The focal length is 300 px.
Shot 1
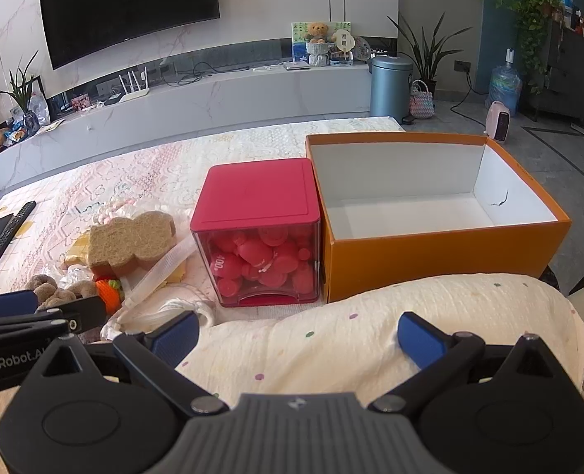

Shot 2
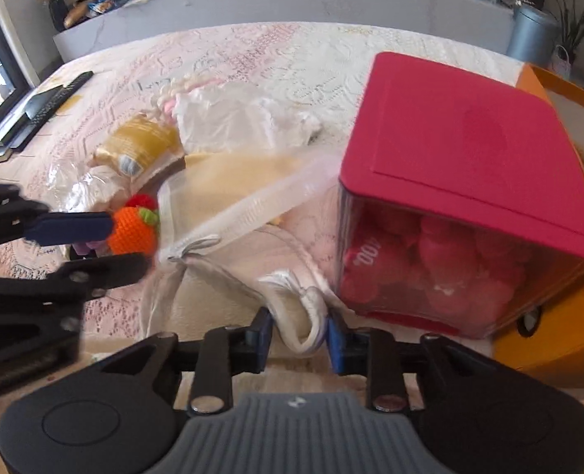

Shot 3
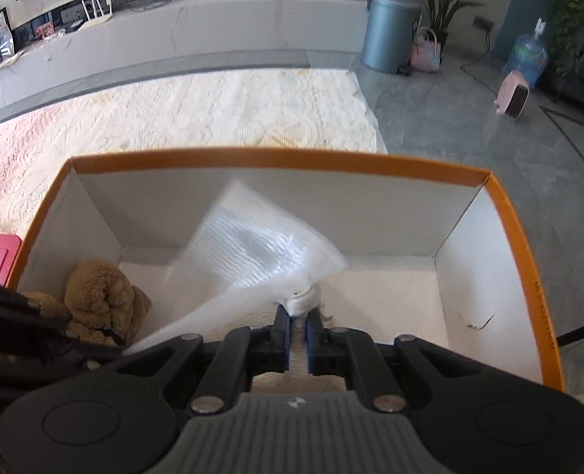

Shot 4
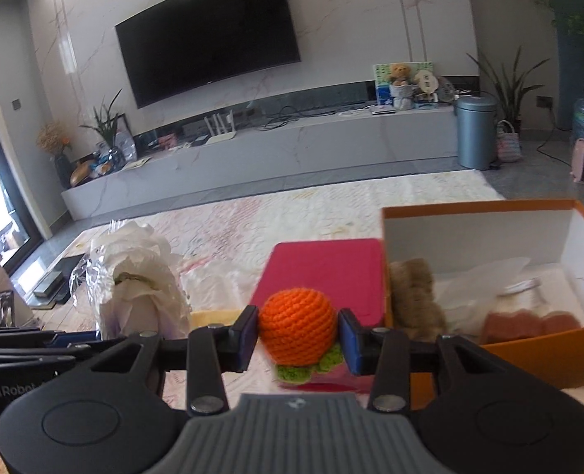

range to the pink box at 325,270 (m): 0.3
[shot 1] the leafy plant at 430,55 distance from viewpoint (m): 1.6
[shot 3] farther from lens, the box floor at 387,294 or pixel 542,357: box floor at 387,294
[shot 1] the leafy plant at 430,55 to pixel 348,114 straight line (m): 0.7
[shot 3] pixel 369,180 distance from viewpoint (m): 0.2
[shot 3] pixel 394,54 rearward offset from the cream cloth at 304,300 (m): 1.1
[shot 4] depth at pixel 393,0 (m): 1.4
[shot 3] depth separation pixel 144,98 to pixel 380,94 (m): 0.8
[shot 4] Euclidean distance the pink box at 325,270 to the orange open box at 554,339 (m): 0.2
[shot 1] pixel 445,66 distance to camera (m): 1.9
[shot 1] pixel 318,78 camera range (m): 1.7
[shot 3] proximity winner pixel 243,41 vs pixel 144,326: pixel 144,326
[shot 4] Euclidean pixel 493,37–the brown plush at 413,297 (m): 2.1
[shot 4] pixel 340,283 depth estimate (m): 0.3
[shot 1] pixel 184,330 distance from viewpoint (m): 0.1
